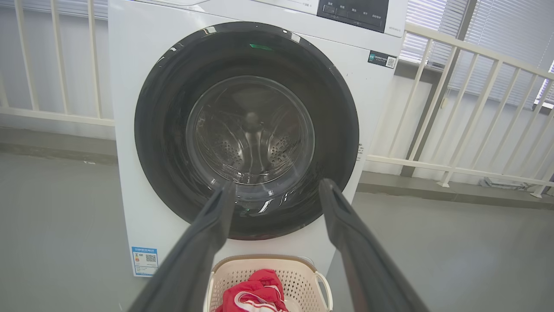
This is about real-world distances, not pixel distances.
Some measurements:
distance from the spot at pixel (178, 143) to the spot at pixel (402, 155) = 1.8 meters
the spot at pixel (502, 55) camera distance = 1.4 meters
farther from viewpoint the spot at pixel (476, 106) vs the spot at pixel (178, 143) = the spot at pixel (476, 106)
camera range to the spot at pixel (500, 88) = 1.5 meters
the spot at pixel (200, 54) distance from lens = 0.4 meters
